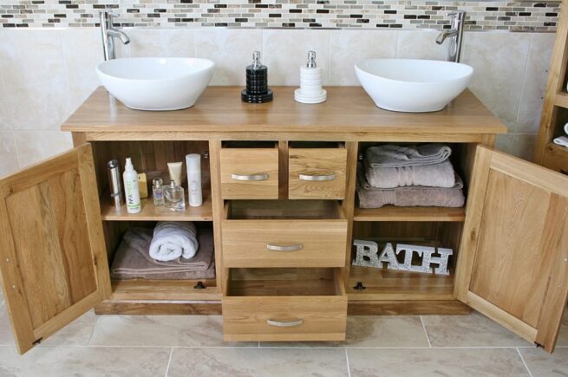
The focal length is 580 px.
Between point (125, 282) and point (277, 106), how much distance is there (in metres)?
0.86

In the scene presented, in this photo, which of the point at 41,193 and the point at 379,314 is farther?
the point at 379,314

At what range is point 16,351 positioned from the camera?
76.4 inches

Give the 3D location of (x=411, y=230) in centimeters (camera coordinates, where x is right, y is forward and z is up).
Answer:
(53, 243, -18)

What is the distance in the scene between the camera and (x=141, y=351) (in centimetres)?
195

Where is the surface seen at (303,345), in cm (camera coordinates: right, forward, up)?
(7, 198, -54)

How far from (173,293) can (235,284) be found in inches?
9.1

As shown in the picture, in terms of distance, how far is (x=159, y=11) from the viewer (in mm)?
2143

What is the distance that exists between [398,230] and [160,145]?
1032 millimetres

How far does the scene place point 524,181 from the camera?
1.72 metres

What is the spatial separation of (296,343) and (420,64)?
1091mm

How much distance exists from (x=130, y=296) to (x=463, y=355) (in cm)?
118

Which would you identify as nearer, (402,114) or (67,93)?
(402,114)

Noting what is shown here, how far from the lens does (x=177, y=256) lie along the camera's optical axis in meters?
2.15

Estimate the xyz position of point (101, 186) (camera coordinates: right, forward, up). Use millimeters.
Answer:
(-666, 2115, 6)

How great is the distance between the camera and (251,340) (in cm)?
188

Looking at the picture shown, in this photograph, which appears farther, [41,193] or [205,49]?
[205,49]

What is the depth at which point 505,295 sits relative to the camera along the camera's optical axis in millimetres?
1886

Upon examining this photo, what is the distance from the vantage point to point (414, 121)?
73.3 inches

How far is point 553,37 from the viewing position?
2.20m

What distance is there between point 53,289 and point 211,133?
0.70 metres
